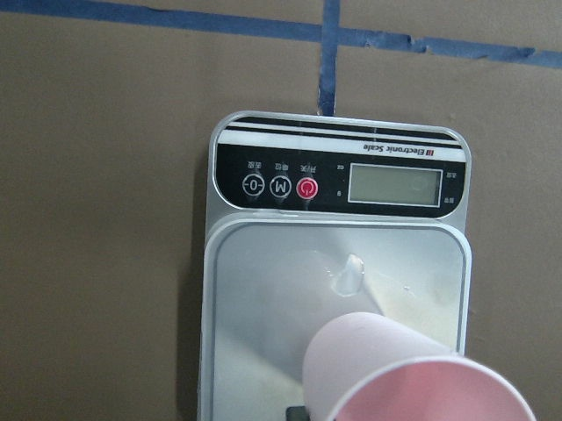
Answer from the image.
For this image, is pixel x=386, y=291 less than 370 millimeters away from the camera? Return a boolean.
true

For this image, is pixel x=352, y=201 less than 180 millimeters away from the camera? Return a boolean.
false

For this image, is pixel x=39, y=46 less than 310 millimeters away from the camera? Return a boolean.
true

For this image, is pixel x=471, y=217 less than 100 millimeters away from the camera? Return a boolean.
false

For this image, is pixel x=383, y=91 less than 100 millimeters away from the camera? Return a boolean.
false

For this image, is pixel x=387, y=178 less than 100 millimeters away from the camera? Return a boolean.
false

